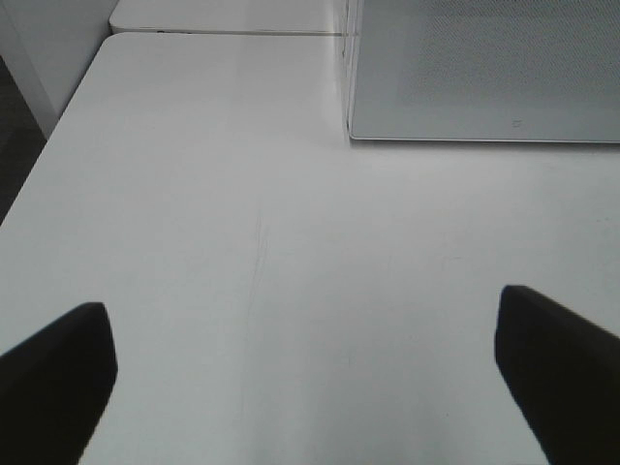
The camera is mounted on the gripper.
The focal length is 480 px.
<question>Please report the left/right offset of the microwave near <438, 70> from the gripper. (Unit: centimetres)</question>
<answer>right by 13.2</answer>
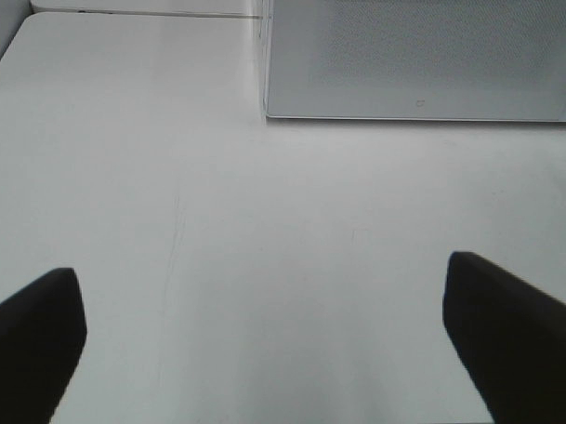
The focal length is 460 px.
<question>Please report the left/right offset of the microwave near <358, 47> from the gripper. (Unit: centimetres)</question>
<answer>right by 9.6</answer>
